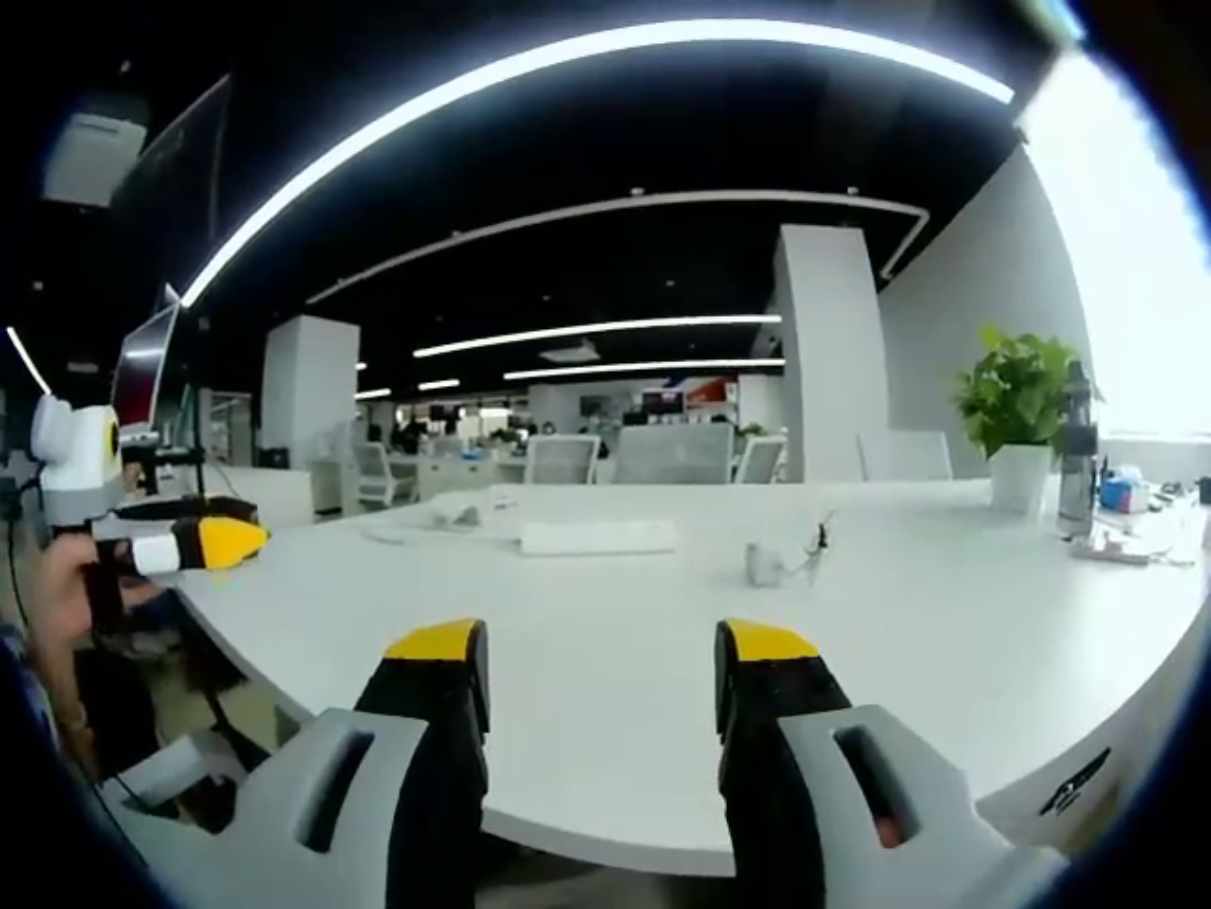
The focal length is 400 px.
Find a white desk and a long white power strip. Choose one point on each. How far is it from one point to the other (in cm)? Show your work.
White desk: pixel (907, 642), depth ≈ 20.8 cm
Long white power strip: pixel (600, 540), depth ≈ 54.1 cm
Gap across the image ≈ 23.0 cm
Depth gap = 54.1 − 20.8 = 33.3 cm
Total distance = √(gap across the image² + depth gap²) = √(23.0² + 33.3²) = 40.5 cm
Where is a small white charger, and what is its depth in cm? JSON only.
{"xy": [767, 563], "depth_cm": 37.6}
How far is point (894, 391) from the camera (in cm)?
266.6
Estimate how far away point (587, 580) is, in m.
0.423
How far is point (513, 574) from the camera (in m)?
0.436
